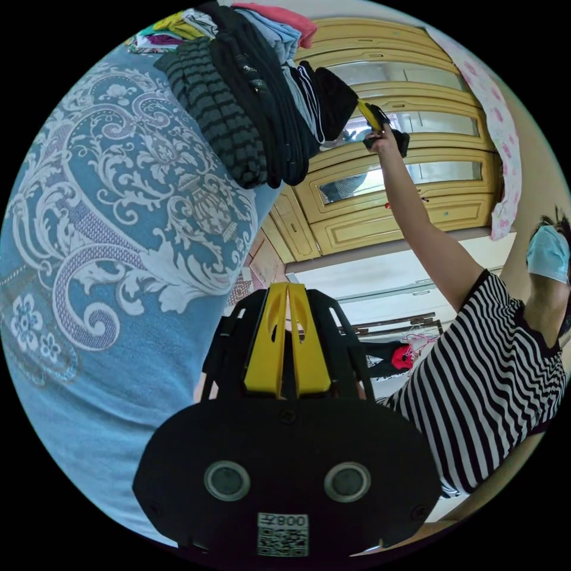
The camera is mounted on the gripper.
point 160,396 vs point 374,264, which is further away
point 374,264
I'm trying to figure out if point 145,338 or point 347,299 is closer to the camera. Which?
point 145,338
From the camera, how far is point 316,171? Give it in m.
1.291 m
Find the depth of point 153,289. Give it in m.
0.165 m
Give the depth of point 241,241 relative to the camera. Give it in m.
0.348 m
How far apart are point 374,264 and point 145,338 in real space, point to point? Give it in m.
2.192 m
